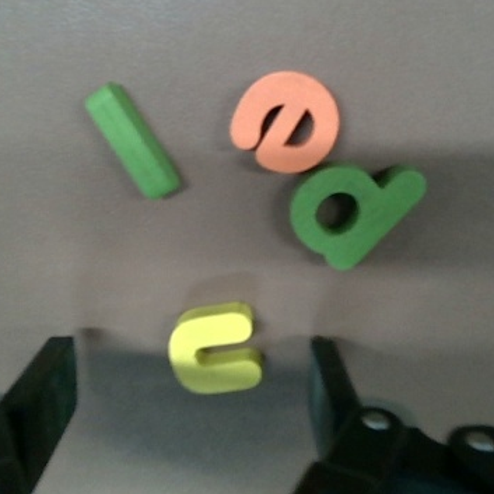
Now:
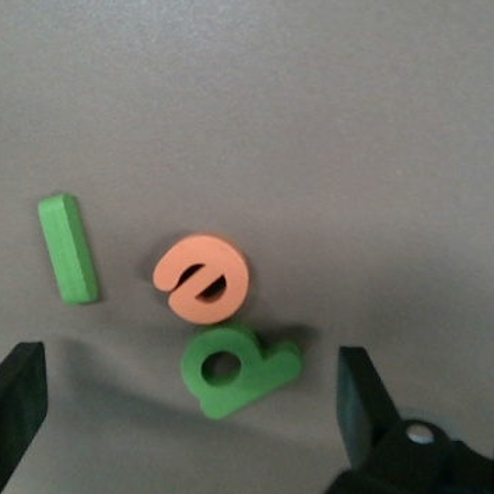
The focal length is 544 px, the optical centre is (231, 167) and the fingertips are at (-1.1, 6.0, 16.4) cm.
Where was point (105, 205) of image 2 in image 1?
[156, 83]
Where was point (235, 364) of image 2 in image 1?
[351, 204]
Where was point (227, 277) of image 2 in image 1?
[312, 111]
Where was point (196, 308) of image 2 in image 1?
[289, 156]
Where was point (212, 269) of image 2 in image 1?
[293, 107]
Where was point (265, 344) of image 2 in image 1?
[377, 173]
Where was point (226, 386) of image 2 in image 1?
[348, 231]
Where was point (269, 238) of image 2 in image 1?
[344, 60]
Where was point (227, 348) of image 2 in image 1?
[336, 189]
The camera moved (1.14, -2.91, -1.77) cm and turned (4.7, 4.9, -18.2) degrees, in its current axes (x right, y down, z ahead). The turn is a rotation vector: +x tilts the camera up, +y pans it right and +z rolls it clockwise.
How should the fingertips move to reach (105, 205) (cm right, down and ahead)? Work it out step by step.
Same point in image 1: (156, 83)
Lens distortion: small
Without the rotation = (156, 83) rotated by (-4.7, -4.9, 18.2) degrees = (133, 100)
Shift in y = 100 - 205 = -105 px
Pixels from centre = 100 - 167 = -67 px
Depth = (focal length * move down - pixels from centre * move ahead) / shift = (544 * (-2.91) - (-67) * (-1.77)) / (-105) = (-1583.04 - 118.59) / (-105) = -1701.63 / (-105) = 16.2 cm
Right of the camera = (x - centre x) * depth / focal length = (105 - 231) * 16.2 / 544 = -3.8 cm
Down from the camera = (y - centre y) * depth / focal length = (205 - 167) * 16.2 / 544 = 1.1 cm
Offset = (right, down, depth) - fingertips = (-3.8, 1.1, 16.2) - (-1.1, 6.0, 16.4) = (-2.7, -4.9, -0.2) cm
Would the fingertips close on that exact spot? no
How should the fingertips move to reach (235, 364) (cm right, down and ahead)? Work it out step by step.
Same point in image 1: (351, 204)
Lens distortion: small
Without the rotation = (351, 204) rotated by (-4.7, -4.9, 18.2) degrees = (280, 276)
Shift in y = 276 - 364 = -88 px
Pixels from centre = 276 - 167 = 109 px
Depth = (focal length * move down - pixels from centre * move ahead) / shift = (544 * (-2.91) - 109 * (-1.77)) / (-88) = (-1583.04 - (-192.93)) / (-88) = -1390.11 / (-88) = 15.8 cm
Right of the camera = (x - centre x) * depth / focal length = (235 - 231) * 15.8 / 544 = 0.1 cm
Down from the camera = (y - centre y) * depth / focal length = (364 - 167) * 15.8 / 544 = 5.7 cm
Offset = (right, down, depth) - fingertips = (0.1, 5.7, 15.8) - (-1.1, 6.0, 16.4) = (1.2, -0.3, -0.6) cm
Would the fingertips close on that exact spot? yes
